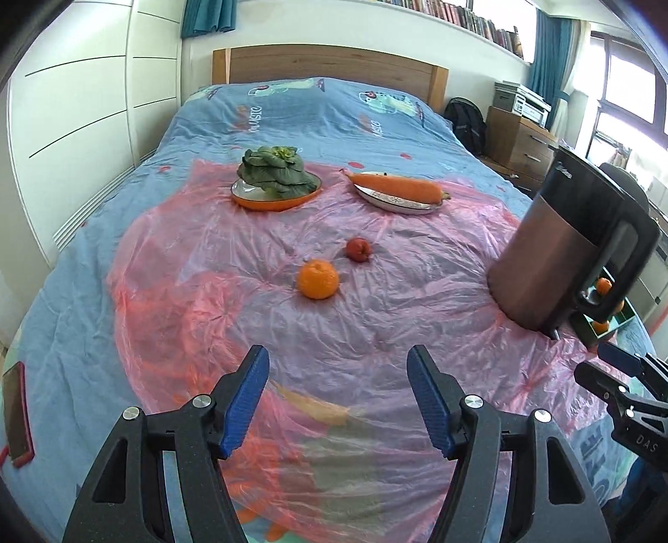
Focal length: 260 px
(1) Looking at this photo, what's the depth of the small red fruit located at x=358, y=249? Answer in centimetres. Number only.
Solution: 33
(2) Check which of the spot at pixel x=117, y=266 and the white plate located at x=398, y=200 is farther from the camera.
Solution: white plate located at x=398, y=200
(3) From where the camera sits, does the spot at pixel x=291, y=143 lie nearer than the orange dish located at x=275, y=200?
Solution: No
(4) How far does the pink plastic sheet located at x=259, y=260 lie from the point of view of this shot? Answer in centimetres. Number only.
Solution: 32
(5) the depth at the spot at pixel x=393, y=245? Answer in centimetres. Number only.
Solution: 36
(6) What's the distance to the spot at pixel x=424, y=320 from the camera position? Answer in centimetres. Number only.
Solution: 27
